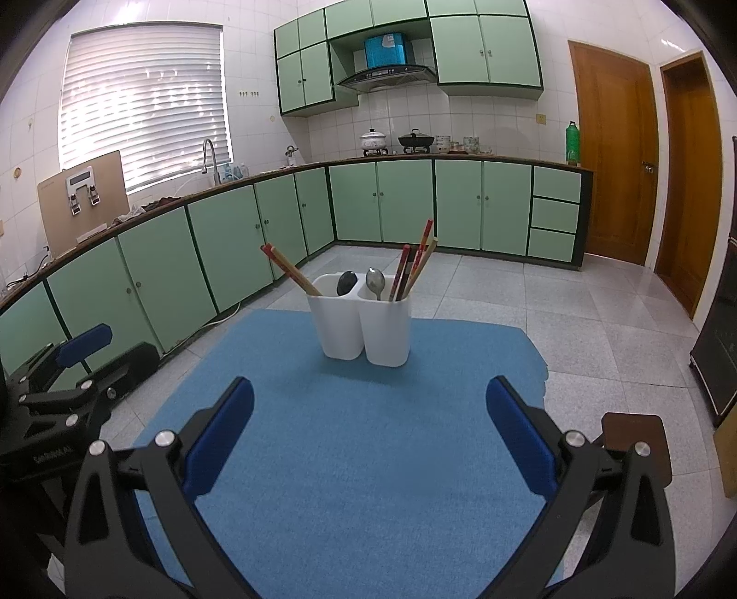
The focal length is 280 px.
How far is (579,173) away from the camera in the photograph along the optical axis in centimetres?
143.3

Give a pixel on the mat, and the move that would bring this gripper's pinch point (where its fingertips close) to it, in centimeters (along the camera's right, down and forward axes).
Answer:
(359, 438), offset (-1.5, 13.3, 19.5)

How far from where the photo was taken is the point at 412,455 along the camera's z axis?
0.30m

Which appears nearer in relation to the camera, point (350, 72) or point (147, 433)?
point (147, 433)

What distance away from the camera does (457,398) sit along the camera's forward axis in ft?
1.20

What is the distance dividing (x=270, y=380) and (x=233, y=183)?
152.0 centimetres

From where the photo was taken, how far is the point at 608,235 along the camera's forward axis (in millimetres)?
1905

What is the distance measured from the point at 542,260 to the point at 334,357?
2033 mm

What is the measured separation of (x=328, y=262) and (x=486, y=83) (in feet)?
6.31

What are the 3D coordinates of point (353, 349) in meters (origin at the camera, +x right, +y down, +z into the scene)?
(-0.029, 0.074, 0.447)

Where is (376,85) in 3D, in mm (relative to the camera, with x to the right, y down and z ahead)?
(48, -1974, 2017)

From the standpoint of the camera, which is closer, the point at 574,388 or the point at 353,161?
the point at 574,388

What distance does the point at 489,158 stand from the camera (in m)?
1.71

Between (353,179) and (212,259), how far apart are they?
1.37m

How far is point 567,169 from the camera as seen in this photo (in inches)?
57.75

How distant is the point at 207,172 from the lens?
1.77m

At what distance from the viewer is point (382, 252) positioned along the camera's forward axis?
7.751 ft

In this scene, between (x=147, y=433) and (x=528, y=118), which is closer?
(x=147, y=433)
